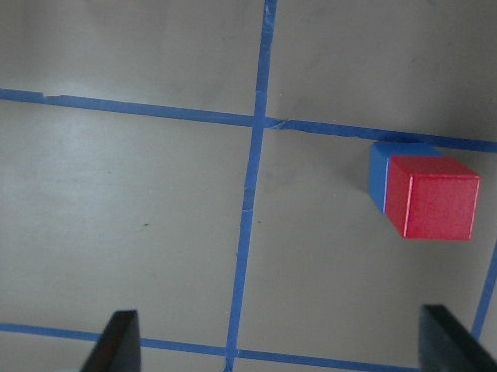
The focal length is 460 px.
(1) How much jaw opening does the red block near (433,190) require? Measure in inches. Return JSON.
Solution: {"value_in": 2.4}
